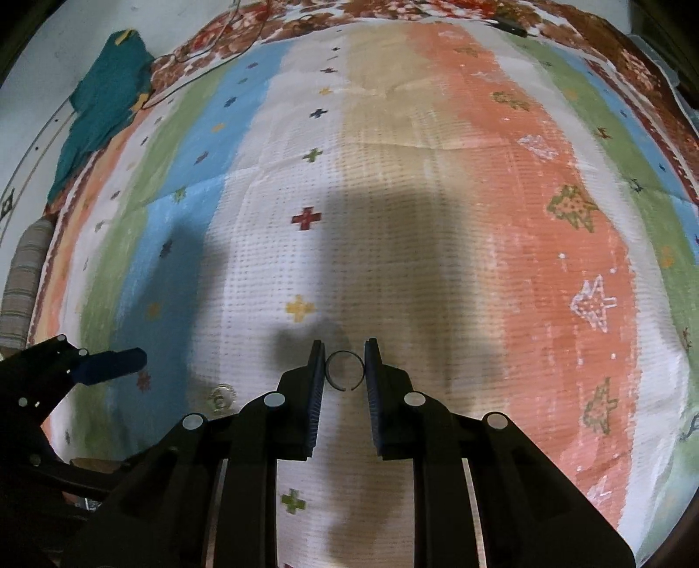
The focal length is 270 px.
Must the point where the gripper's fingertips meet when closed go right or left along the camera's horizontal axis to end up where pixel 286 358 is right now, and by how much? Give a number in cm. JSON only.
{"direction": "left", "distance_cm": 3.6}

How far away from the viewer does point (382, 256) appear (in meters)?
0.152

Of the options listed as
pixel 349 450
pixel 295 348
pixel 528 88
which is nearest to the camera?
pixel 349 450

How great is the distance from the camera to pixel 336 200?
0.170m

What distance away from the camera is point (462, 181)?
0.521ft

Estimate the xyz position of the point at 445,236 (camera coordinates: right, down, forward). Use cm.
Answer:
(5.6, -2.9, 14.8)

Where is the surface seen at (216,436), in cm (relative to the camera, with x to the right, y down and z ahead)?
(-3.9, 4.5, 6.4)

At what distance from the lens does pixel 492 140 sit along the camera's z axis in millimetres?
167

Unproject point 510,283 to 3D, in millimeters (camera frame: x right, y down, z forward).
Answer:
(92, -1, 134)

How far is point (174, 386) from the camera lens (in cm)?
15.3

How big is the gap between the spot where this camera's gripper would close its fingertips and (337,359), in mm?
12

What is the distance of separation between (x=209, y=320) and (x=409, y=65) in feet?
1.096

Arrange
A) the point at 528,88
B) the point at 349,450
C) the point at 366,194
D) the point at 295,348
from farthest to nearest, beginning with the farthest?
the point at 528,88, the point at 366,194, the point at 295,348, the point at 349,450

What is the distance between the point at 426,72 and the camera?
0.718ft

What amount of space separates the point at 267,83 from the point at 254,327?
0.321 meters

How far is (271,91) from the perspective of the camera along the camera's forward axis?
10.09 inches

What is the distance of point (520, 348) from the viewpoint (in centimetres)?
12.2

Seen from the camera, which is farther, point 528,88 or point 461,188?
point 528,88

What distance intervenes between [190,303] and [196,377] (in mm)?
54

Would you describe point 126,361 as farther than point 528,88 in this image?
No

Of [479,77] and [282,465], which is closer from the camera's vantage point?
[282,465]

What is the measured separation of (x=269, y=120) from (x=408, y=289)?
0.221 meters

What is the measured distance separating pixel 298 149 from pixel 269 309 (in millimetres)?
133

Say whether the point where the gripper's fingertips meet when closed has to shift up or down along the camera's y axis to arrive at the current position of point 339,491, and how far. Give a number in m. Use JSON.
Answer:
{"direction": "down", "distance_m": 0.070}

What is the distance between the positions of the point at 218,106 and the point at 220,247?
255 millimetres

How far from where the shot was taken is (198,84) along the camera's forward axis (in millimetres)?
346

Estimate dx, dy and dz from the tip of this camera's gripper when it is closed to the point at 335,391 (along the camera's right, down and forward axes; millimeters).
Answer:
(-8, 19, 3)
